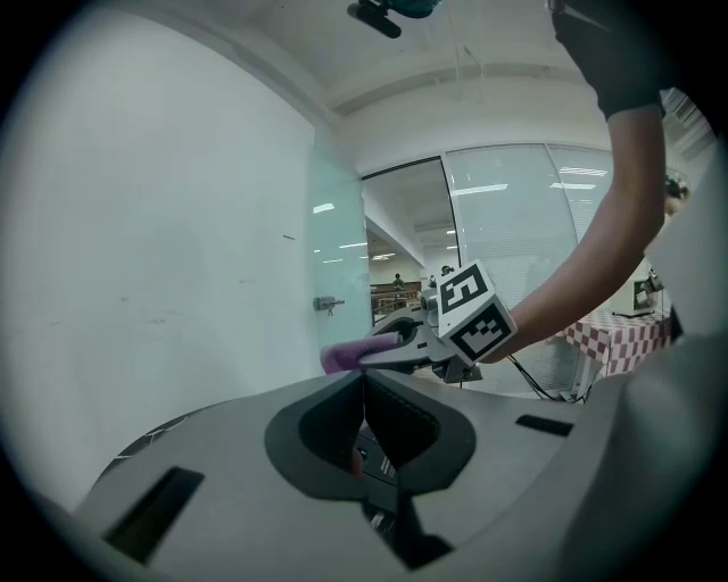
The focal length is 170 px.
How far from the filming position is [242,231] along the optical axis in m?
0.689

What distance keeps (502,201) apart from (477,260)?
1.574m

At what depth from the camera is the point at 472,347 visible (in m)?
0.153

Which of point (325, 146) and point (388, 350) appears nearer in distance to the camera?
point (388, 350)

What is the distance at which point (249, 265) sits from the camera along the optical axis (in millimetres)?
727

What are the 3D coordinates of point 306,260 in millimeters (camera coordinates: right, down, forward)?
(-345, -176, 1034)

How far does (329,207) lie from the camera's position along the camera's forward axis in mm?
1224

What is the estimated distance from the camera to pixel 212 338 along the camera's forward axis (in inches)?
21.87

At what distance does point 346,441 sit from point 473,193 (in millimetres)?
1734

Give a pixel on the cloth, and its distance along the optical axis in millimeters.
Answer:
(350, 357), 231 millimeters

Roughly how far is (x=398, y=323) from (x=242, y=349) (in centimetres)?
76.2

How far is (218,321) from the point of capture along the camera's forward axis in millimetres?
590

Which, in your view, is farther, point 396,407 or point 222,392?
point 222,392

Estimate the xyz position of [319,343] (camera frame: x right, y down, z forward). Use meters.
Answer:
(-0.281, 0.360, 1.078)

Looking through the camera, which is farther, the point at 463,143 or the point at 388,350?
the point at 463,143

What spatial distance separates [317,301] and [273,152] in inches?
36.13

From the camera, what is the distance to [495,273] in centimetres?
118.2

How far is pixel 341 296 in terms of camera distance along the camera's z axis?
132.2 centimetres
